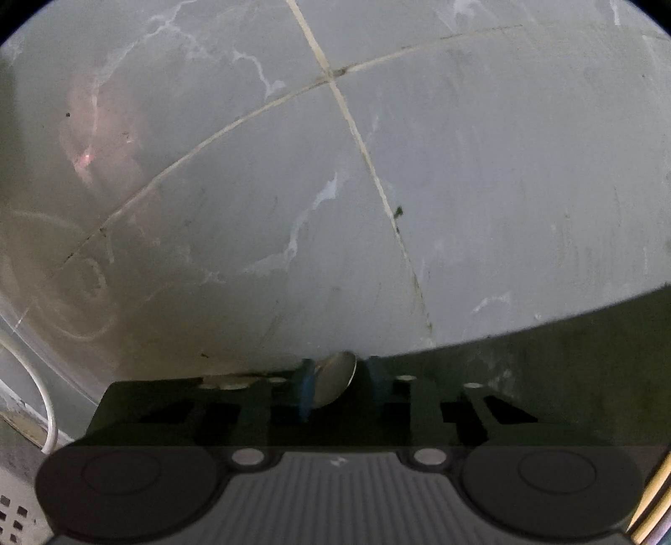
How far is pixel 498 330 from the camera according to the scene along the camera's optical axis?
0.145 meters

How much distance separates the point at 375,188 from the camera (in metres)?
0.105

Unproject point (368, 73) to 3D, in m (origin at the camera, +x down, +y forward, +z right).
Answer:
(-0.064, 0.078, 0.009)

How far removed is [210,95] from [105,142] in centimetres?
6.0

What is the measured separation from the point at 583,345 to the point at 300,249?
144mm

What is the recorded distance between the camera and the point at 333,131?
0.092 metres

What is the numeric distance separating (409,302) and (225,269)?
87mm

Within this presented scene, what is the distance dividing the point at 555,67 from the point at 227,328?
0.196 m

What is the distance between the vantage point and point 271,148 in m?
0.098

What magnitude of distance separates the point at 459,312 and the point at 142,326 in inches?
7.93

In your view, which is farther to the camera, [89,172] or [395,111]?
[89,172]

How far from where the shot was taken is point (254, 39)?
2.81 inches

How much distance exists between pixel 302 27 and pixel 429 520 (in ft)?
0.407

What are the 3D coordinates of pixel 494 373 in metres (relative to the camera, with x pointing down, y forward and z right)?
(0.042, 0.133, 0.075)

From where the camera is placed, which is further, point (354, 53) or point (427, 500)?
point (354, 53)

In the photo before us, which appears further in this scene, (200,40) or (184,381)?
(184,381)

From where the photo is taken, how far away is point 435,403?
73 millimetres

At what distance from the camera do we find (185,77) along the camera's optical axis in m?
0.080

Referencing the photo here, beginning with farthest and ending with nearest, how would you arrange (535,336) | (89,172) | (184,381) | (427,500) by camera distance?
1. (184,381)
2. (535,336)
3. (89,172)
4. (427,500)

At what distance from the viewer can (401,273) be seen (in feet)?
0.423

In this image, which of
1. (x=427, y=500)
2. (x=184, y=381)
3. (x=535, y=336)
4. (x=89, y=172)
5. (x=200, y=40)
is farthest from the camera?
(x=184, y=381)

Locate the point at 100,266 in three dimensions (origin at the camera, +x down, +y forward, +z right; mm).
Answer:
(-12, 150, -148)

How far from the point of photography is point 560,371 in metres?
0.115
